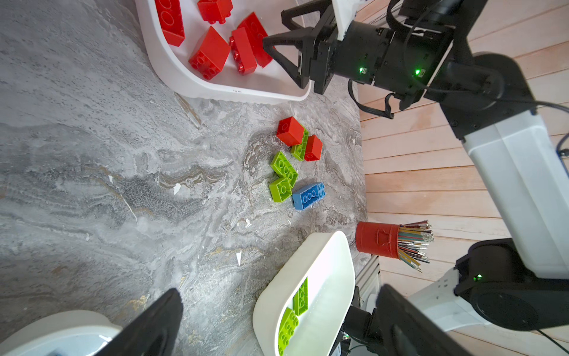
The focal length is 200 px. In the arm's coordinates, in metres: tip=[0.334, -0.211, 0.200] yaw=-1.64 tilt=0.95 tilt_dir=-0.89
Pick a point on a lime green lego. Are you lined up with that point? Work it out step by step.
Lime green lego: pixel (289, 322)
Spot straight below the gripper: (154, 248)
Error right in the picture ≈ 0.209 m
Error up in the picture ≈ -0.140 m
Picture right, in the arm's axes = (cos(yaw), sin(yaw)) = (cos(-1.64), sin(-1.64)) = (-0.069, -0.998)
Picture up, in the arm's axes = (-sin(yaw), cos(yaw)) = (0.998, -0.069)
Move = error right × picture right + error up × picture up = 0.209 × (-0.069, -0.998) + (-0.140) × (0.998, -0.069) = (-0.154, -0.199) m
Target = tip + move = (0.334, -0.211) + (-0.154, -0.199) = (0.180, -0.410) m
Distance to move = √((-0.154)² + (-0.199)²) = 0.252 m
Lined up (within 0.02 m)? 0.252 ≥ 0.02, so no
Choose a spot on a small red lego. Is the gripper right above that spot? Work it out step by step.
Small red lego: pixel (252, 24)
Spot straight below the gripper: (154, 248)
Error right in the picture ≈ 0.098 m
Error up in the picture ≈ 0.301 m
Picture right, in the arm's axes = (cos(yaw), sin(yaw)) = (cos(-1.64), sin(-1.64)) = (-0.069, -0.998)
Picture up, in the arm's axes = (-sin(yaw), cos(yaw)) = (0.998, -0.069)
Move = error right × picture right + error up × picture up = 0.098 × (-0.069, -0.998) + 0.301 × (0.998, -0.069) = (0.294, -0.119) m
Target = tip + move = (0.334, -0.211) + (0.294, -0.119) = (0.628, -0.330) m
Distance to move = √(0.294² + (-0.119)²) = 0.317 m
Lined up (within 0.02 m)? 0.317 ≥ 0.02, so no
